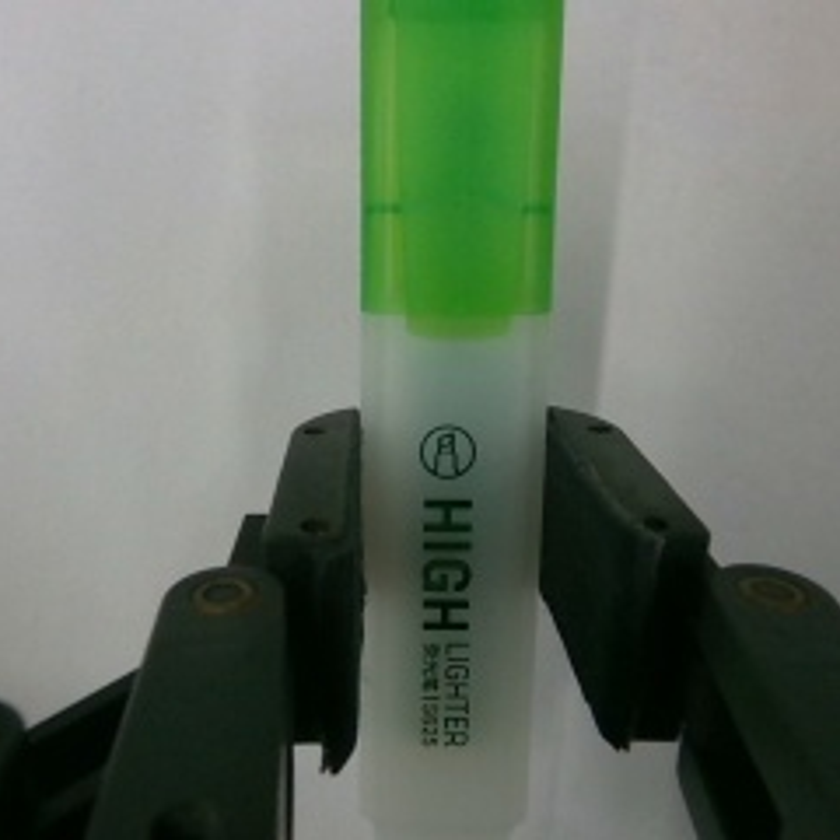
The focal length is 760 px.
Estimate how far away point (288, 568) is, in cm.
7.2
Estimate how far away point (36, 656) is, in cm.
15.6
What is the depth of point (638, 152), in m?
0.140
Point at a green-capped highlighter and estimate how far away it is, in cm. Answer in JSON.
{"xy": [456, 54], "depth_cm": 7.6}
